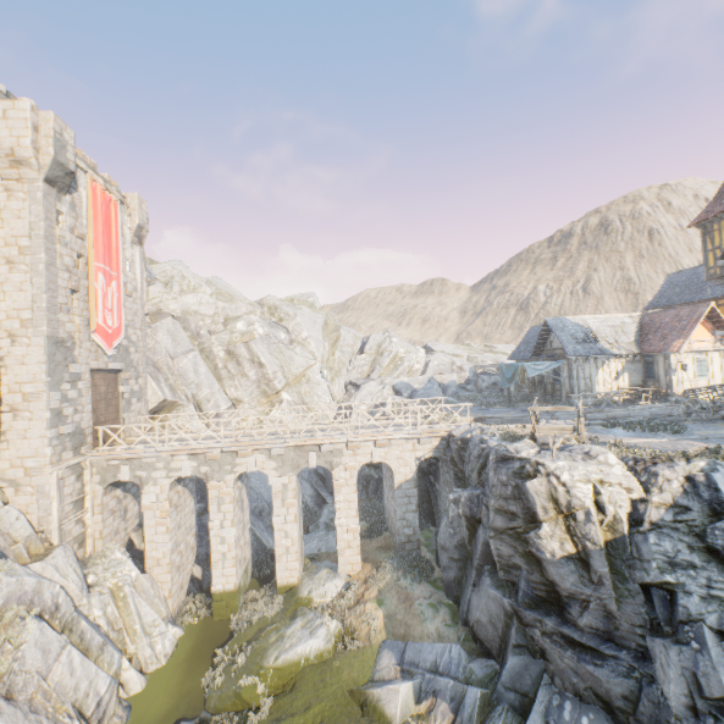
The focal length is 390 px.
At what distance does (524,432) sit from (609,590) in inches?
331

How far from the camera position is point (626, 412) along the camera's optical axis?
76.8 feet

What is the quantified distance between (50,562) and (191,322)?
22.4 m

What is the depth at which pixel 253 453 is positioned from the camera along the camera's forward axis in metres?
18.9

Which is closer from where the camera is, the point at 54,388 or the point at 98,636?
the point at 98,636

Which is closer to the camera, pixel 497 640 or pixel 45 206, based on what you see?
pixel 497 640

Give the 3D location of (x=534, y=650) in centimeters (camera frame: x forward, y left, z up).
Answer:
(1193, -513, -861)

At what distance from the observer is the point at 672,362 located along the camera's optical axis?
26021mm

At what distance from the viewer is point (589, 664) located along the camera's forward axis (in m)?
10.4

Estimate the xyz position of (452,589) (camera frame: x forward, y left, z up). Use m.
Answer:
(16.44, -3.73, -9.41)

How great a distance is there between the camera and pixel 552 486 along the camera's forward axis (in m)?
11.7

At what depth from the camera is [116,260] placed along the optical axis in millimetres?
21178

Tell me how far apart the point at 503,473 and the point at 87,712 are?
15202 mm

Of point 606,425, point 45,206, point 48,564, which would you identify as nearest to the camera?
point 48,564

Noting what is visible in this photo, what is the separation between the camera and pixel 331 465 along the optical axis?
19301 millimetres

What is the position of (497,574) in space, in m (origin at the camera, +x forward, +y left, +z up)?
(13.81, -4.70, -7.39)

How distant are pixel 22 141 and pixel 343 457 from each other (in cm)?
1906

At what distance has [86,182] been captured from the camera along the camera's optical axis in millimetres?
18961

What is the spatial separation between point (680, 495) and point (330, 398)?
2971 cm

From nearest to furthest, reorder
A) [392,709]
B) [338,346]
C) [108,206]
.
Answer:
[392,709]
[108,206]
[338,346]

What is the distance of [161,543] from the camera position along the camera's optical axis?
1836 cm

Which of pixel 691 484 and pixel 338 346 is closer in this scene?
pixel 691 484

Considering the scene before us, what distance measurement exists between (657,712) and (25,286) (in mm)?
24250
